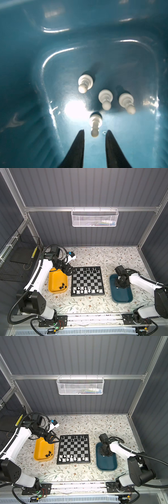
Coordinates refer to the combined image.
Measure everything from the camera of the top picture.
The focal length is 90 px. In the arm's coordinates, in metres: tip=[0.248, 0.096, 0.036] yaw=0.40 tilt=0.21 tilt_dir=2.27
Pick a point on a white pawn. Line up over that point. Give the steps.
White pawn: pixel (96, 121)
Going straight down, the gripper lands at: (94, 131)
Gap right in the picture: about 0.001 m
Gap up in the picture: about 0.002 m
Picture right, in the arm's axes = (cos(yaw), sin(yaw)) = (cos(0.40), sin(0.40)) = (0.921, 0.389)
Picture up, in the arm's axes = (-sin(yaw), cos(yaw)) = (-0.389, 0.921)
Move = gap right * picture right + gap up * picture up = 0.001 * (0.921, 0.389) + 0.002 * (-0.389, 0.921) = (0.000, 0.002) m
New position = tip + move = (0.248, 0.096) + (0.000, 0.002) = (0.248, 0.098) m
Distance to move = sqrt(0.000^2 + 0.002^2) = 0.002 m
Lined up before the move (within 0.02 m)? 0.002 < 0.02, so yes
